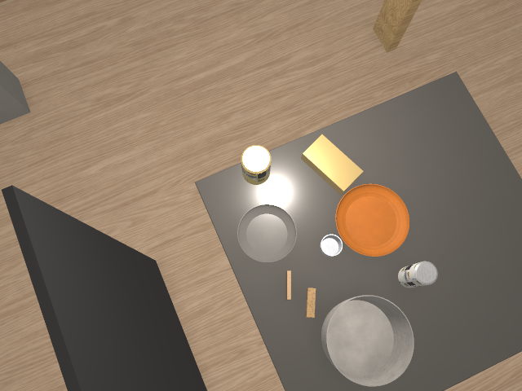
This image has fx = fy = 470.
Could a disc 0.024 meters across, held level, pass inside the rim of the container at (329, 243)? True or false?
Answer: True.
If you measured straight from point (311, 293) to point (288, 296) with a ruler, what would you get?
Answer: About 0.066 meters.
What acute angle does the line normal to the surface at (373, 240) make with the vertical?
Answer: About 0°.
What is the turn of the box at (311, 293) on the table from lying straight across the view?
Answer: About 86°.
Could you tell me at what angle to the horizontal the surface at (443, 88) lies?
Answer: About 0°.
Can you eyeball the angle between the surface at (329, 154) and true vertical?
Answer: About 90°.
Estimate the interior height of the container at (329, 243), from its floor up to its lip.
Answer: About 0.033 meters.
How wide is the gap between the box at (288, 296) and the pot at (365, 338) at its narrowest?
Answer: About 0.093 meters.
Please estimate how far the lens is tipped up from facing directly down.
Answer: About 14°.
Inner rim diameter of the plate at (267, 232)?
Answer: About 0.146 meters.
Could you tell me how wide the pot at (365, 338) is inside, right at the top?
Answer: About 0.187 meters.
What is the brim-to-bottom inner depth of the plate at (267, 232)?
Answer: About 0.018 meters.
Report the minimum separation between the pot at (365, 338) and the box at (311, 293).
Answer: About 0.025 meters.
